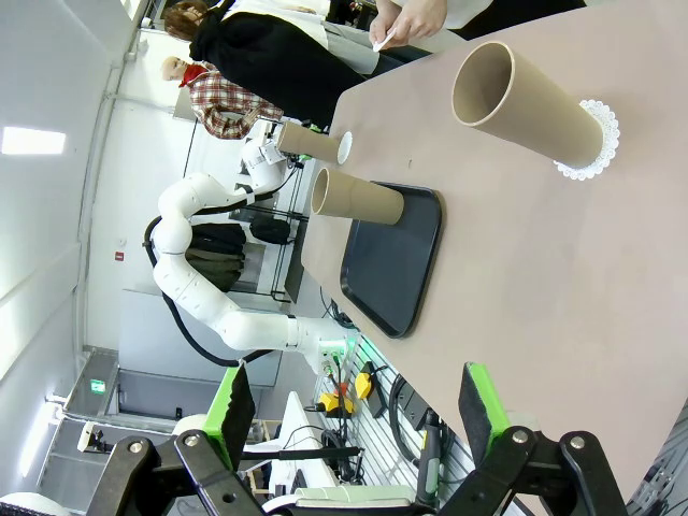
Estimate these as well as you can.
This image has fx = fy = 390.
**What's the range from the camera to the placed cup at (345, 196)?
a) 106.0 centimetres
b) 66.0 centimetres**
b

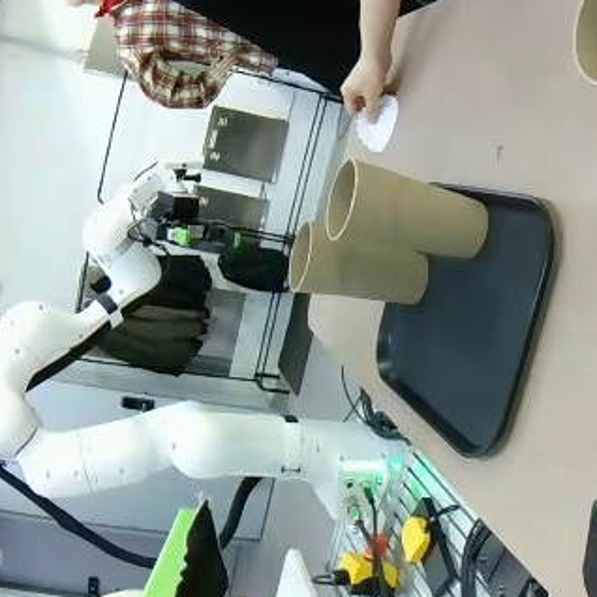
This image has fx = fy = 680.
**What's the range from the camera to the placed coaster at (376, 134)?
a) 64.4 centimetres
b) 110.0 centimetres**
b

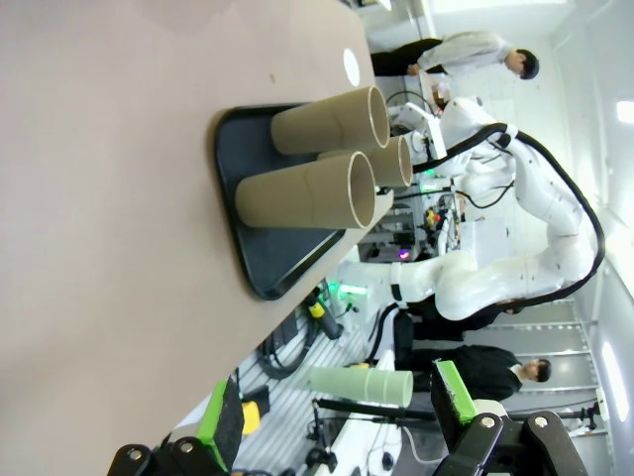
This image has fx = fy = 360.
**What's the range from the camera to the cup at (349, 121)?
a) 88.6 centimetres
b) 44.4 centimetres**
b

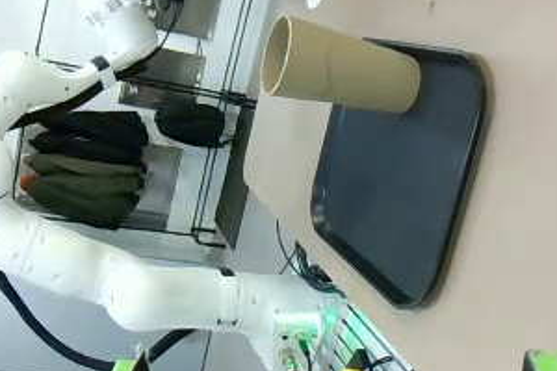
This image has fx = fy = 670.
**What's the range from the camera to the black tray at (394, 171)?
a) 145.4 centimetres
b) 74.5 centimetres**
b

